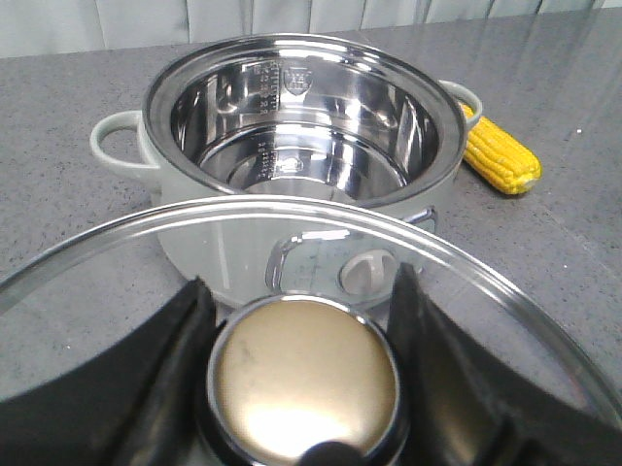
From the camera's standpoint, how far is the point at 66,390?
0.236 feet

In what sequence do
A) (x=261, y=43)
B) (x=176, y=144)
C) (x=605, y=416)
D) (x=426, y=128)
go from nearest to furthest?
(x=605, y=416) → (x=176, y=144) → (x=426, y=128) → (x=261, y=43)

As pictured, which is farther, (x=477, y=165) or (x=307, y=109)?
(x=477, y=165)

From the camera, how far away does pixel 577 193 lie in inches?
20.69

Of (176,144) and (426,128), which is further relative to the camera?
(426,128)

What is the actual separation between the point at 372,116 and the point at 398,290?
339 mm

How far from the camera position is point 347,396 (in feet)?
0.309

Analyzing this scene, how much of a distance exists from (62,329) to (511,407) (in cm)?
34.5

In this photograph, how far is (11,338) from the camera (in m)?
0.332

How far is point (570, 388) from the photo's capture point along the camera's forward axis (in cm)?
14.5

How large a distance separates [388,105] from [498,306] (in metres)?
0.275

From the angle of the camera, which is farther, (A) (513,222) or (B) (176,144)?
(A) (513,222)

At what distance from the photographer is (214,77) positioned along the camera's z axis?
40.8 cm

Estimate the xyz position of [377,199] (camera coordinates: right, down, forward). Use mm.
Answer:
(40, -7, 289)

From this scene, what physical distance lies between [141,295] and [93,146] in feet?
0.407

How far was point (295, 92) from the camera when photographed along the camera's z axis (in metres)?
0.453

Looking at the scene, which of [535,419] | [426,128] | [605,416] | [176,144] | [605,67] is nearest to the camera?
[535,419]

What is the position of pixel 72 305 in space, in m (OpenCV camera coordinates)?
(-0.179, 0.070, 0.360)

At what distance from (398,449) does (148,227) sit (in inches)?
4.68

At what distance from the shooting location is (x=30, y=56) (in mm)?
633

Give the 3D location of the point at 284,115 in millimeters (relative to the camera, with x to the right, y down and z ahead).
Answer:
(-27, -94, 461)

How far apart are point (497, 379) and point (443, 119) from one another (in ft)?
1.003

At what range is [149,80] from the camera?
61.8 centimetres
